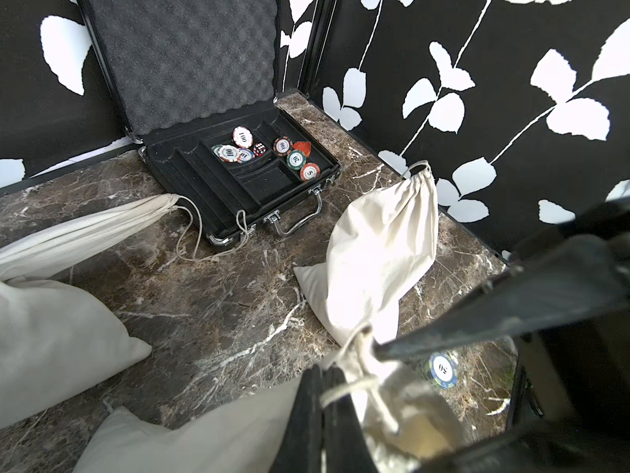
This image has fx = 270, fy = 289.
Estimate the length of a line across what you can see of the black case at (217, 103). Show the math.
Physical size ≈ 29.1 cm
Opposite edges: (130, 137), (274, 82)
Apparent size = √((274 − 130)² + (137 − 82)²) = 154 px
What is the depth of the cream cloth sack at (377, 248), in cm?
36.5
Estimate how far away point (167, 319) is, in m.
0.330
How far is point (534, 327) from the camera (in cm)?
8.3
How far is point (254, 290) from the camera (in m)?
0.384
